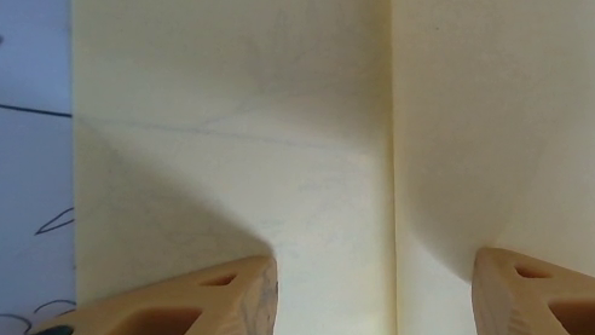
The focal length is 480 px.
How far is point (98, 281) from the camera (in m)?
0.073
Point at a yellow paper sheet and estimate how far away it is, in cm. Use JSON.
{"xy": [231, 3], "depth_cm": 6.1}
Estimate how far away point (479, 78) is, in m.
0.090
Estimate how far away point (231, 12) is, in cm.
6.2
